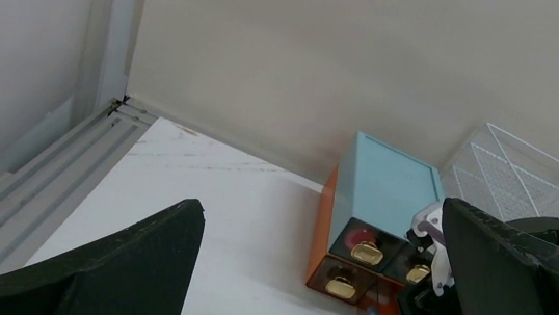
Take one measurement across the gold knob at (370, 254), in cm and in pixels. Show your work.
Physical size ≈ 3.7 cm
Opposite edges: (354, 246), (380, 259)
Size in pixels = sqrt((380 - 354)^2 + (259 - 246)^2) = 29 px
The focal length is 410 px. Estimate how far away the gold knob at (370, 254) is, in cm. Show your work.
Distance = focal length * physical size / size in pixels = 410 * 3.7 / 29 = 52.3 cm
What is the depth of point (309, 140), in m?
0.769
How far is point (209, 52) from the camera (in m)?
0.691
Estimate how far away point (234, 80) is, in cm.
71.6
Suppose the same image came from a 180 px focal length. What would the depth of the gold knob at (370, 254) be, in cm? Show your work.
Distance = focal length * physical size / size in pixels = 180 * 3.7 / 29 = 23.0 cm
